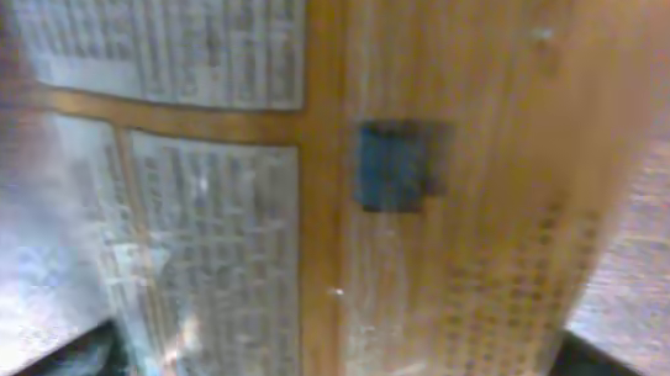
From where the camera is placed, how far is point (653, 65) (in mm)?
69

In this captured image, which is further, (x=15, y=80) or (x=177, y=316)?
(x=15, y=80)

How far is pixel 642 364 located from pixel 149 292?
0.12 meters

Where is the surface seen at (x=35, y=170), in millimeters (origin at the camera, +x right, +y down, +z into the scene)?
(-61, -4, 80)

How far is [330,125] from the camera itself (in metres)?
0.04

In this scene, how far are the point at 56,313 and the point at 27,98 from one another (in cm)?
5.4

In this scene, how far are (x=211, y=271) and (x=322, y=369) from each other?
0.70 inches

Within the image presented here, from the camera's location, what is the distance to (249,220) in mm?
40

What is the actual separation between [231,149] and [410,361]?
32 millimetres

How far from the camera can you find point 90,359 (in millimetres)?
77

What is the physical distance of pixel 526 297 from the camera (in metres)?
0.05

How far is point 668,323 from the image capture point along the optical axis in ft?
0.31

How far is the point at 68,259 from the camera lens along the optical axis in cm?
8.9

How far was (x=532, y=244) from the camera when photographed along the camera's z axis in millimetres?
45

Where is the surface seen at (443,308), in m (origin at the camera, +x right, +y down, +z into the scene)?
(0.012, 0.014, 0.046)

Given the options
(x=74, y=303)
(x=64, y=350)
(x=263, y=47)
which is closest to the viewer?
(x=263, y=47)

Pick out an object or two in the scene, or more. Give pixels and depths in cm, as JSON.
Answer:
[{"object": "packet", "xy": [433, 155], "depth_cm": 3.8}]

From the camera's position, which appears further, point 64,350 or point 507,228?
point 64,350
